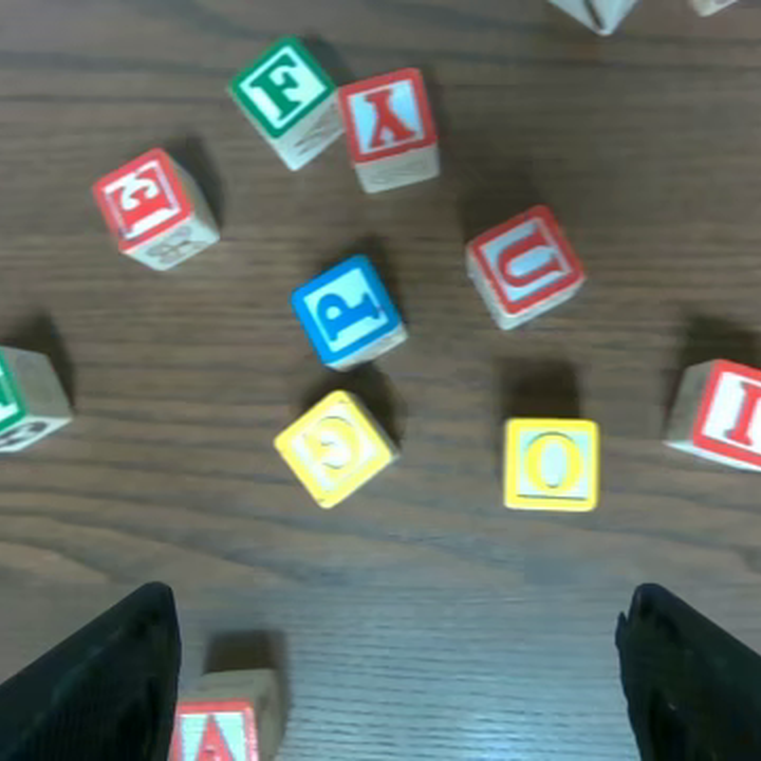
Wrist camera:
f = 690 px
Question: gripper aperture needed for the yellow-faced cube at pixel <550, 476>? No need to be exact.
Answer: From the image, the width of the yellow-faced cube at pixel <550, 476> is estimated at 0.03 m.

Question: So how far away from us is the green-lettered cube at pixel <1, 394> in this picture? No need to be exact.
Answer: From the viewpoint of this photo, the green-lettered cube at pixel <1, 394> is 0.25 m away.

